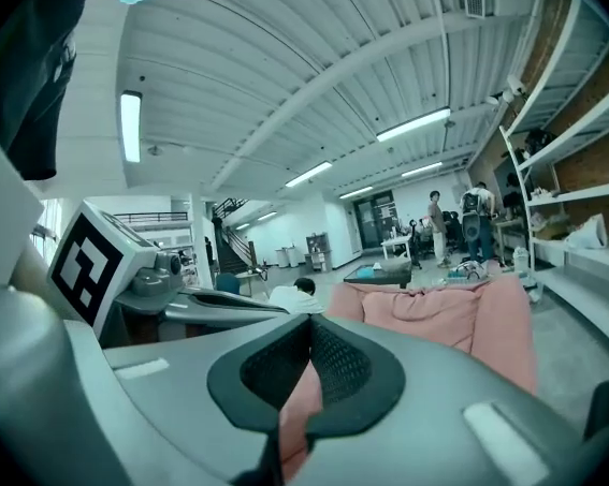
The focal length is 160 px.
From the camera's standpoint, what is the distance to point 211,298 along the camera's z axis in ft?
0.47

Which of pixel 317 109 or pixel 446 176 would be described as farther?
pixel 446 176

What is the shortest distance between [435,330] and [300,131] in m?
3.08

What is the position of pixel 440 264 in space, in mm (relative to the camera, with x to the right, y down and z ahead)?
(3107, 524, 3019)

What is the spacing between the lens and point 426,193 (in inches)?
176.54

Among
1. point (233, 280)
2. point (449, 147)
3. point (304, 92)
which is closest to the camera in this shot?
point (304, 92)

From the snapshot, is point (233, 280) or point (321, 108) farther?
point (233, 280)

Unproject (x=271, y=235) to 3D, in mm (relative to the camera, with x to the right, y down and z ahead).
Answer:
(-1126, -251, 5405)

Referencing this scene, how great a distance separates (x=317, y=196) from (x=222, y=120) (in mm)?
3735

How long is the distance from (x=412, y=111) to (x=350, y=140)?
4.396 ft

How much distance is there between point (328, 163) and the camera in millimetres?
2975

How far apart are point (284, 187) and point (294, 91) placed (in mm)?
3162

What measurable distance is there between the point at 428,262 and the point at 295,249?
3.91 metres

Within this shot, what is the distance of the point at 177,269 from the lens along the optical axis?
135mm

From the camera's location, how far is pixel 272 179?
414.9cm

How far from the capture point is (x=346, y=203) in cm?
541.7

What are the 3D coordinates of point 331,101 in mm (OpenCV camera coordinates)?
(374, -2047, 1849)

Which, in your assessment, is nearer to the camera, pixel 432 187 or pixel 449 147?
pixel 449 147

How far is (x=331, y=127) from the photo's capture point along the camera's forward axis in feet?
8.06

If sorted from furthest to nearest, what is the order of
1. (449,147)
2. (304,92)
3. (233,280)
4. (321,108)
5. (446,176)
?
(446,176), (449,147), (233,280), (321,108), (304,92)

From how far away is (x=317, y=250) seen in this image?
5265 millimetres

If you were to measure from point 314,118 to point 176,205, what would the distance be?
147.33 inches

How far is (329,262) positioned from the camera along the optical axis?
17.092ft
